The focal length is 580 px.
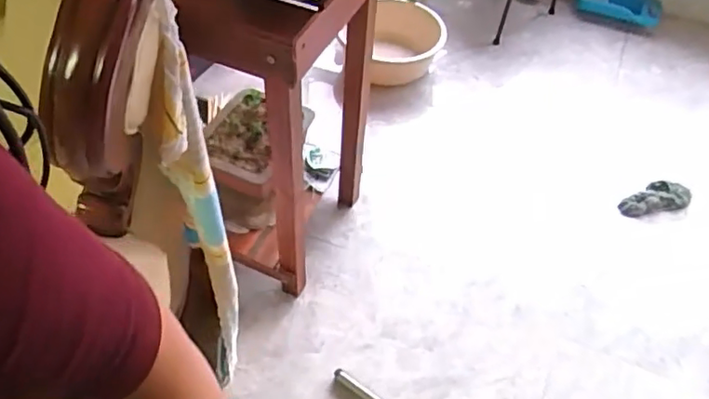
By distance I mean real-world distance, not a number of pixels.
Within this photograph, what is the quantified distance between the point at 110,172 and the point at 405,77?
1.439m

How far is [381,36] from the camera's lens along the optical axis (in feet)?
6.996

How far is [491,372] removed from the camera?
136.2cm

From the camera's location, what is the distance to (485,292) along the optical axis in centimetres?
149.1

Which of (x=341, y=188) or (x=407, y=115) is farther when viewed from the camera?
(x=407, y=115)

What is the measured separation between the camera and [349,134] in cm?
158.0

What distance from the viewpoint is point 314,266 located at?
1.531 meters

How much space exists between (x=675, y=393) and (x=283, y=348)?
0.902m

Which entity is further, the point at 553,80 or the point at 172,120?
the point at 553,80

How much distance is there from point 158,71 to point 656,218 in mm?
1706

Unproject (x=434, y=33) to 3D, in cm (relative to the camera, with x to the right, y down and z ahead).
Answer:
(28.5, -59.0, 208.0)

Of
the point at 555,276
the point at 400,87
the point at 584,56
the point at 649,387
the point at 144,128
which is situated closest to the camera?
the point at 144,128

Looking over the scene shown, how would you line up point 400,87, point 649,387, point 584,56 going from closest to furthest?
point 649,387, point 400,87, point 584,56

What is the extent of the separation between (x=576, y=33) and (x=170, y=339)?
7.130 ft

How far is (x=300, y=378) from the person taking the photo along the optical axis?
4.405ft

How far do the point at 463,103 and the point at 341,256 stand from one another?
0.795 meters

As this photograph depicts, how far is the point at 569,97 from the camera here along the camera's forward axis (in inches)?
80.44

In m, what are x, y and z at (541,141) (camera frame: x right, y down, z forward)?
(0.617, -0.192, 1.964)

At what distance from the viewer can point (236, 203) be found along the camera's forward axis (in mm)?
1430

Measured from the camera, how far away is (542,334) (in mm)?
1450

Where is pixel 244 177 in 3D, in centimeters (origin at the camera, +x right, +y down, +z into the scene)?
(-25.8, -5.2, 134.9)

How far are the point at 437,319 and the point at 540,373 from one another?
0.846 feet

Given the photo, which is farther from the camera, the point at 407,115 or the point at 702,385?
the point at 407,115
